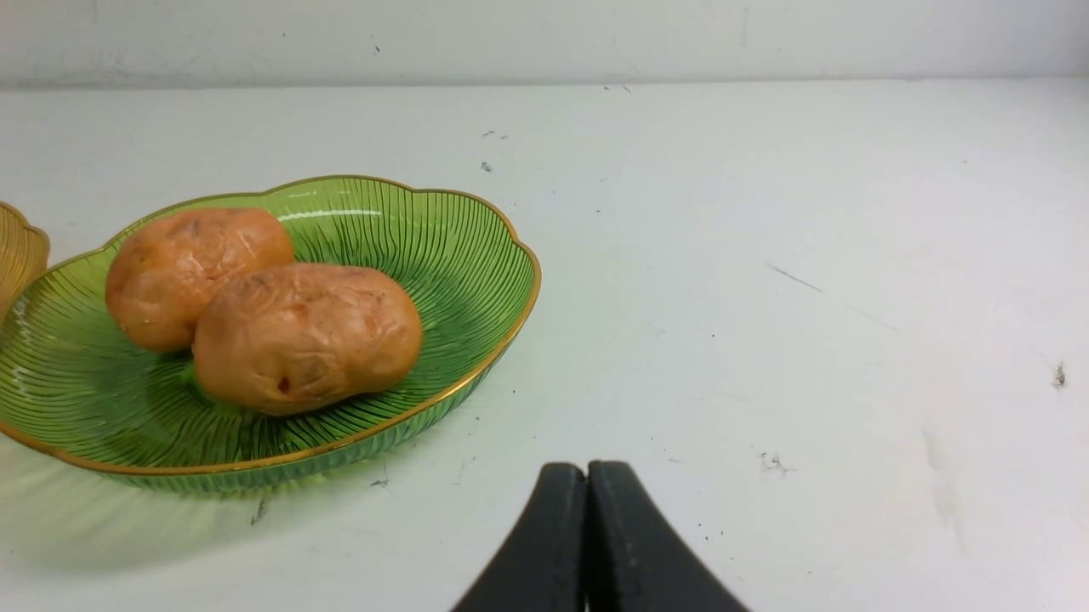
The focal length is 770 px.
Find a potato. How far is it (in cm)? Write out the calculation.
Location: (308, 341)
Opposite edges: (195, 361), (417, 311)
Size in pixels = √((417 − 195)² + (361 − 311)²) = 228 px
Real size ≈ 9.6 cm
Distance from the camera = focal length × real size / size in pixels = 770 × 9.6 / 228 = 32.4 cm
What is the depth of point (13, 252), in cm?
43.6
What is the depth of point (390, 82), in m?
0.794
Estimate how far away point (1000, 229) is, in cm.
49.8
